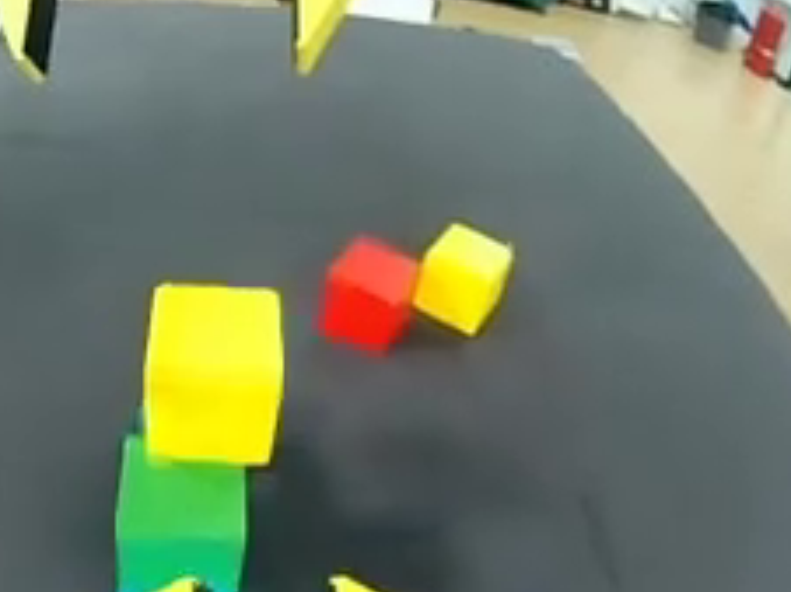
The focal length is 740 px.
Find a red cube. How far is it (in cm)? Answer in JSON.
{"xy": [376, 281], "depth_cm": 28.9}
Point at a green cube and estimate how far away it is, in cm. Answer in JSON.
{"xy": [180, 509], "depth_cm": 16.2}
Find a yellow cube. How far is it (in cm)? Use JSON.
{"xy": [218, 334], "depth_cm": 16.4}
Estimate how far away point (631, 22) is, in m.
3.790
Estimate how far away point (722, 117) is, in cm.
281.7
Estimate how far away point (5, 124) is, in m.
0.415
